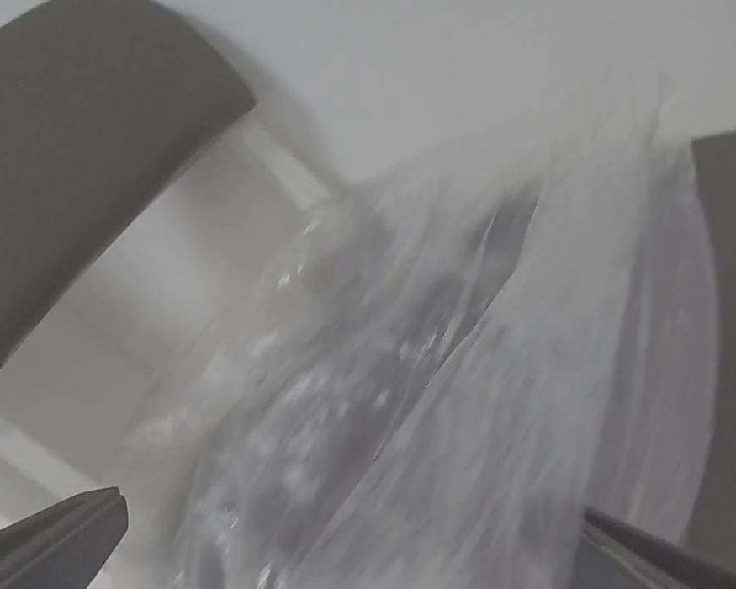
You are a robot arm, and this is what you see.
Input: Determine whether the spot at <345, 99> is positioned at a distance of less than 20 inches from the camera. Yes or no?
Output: Yes
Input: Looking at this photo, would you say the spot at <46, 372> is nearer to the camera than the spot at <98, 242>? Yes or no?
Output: No
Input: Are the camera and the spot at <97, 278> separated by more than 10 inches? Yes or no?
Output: Yes
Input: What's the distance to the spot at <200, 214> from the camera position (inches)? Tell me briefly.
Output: It's 18 inches away.
